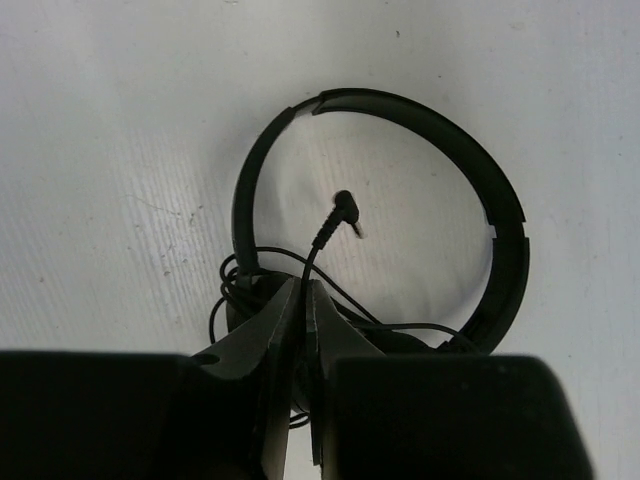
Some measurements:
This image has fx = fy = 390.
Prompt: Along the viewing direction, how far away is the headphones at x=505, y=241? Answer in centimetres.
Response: Depth: 22.8 centimetres.

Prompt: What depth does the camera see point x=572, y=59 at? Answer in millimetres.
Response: The depth is 217 millimetres.

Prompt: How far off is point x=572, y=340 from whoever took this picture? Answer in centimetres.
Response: I'd estimate 25.4 centimetres.

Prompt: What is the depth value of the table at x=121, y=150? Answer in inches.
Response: Its depth is about 7.9 inches.

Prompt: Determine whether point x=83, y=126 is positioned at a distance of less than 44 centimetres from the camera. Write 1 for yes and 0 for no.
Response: 1

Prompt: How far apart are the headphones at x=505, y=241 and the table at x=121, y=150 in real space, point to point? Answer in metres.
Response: It comes to 0.218 metres.

